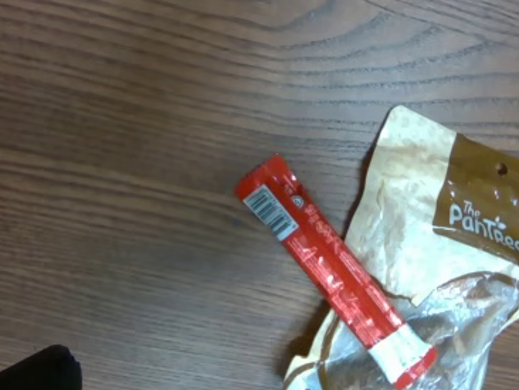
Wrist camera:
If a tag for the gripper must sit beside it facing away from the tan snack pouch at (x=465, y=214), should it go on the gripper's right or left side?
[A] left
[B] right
[A]
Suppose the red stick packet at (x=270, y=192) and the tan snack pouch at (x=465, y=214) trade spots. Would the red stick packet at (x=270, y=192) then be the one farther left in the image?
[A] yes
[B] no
[B]
